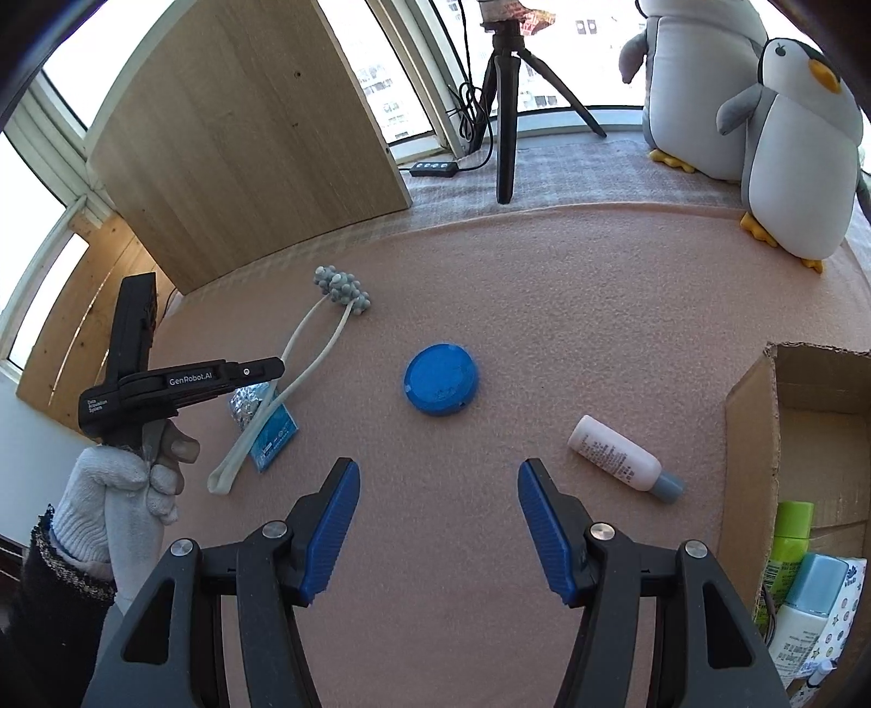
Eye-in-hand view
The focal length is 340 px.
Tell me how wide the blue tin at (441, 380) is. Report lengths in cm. 5.0 centimeters
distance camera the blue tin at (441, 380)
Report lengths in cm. 22.0 centimeters
